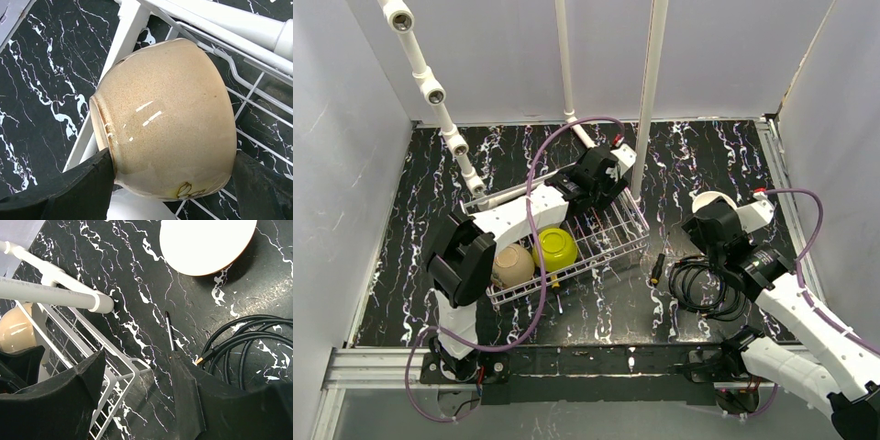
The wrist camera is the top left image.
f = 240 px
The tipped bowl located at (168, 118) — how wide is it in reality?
7.9 centimetres

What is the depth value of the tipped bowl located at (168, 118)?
11.7 centimetres

